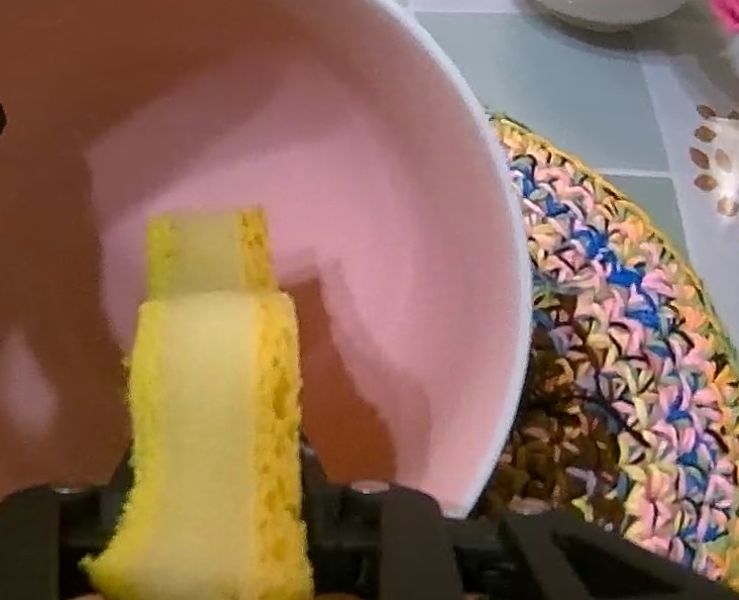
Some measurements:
From the camera, how far is the point at <261, 577>?
Depth: 0.087 metres.
Guess how far the point at <701, 171> is from the lens.
Roughly 0.259 metres from the viewpoint.
Which sits closer to the camera, the point at <667, 148> or the point at <282, 119>, in this frame?
I'd say the point at <282, 119>.
